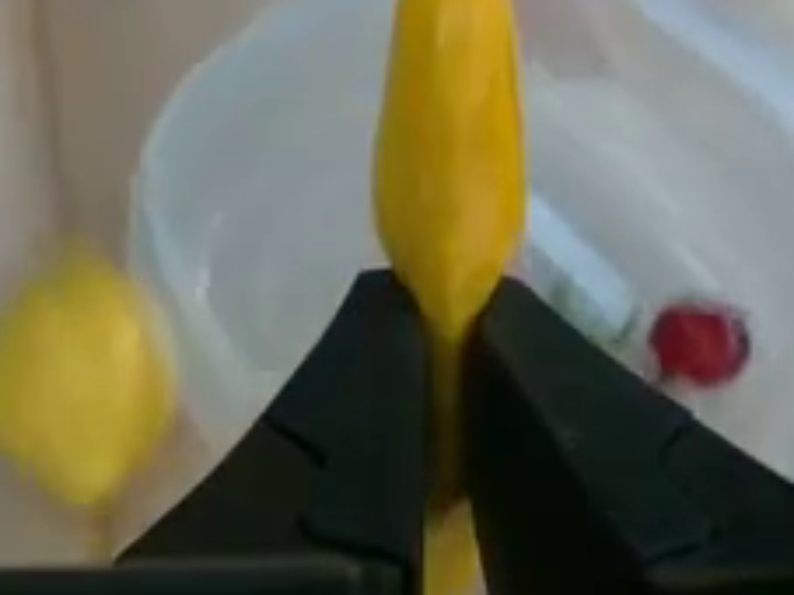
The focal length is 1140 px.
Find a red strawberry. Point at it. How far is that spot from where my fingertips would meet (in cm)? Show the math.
Where the fingertips would meet: at (467, 323), depth ≈ 10.9 cm
Red strawberry: at (701, 341), depth ≈ 27.2 cm
Forward = object depth − fingertip depth = 27.2 − 10.9 = 16.3 cm
Right of the fingertips ≈ 7.2 cm
Down from the fingertips ≈ 3.2 cm
Distance = √(forward² + right² + down²) = √(16.3² + 7.2² + 3.2²) = 18.1 cm
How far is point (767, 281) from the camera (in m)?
0.308
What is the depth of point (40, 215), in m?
0.289
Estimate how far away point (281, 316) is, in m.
0.279
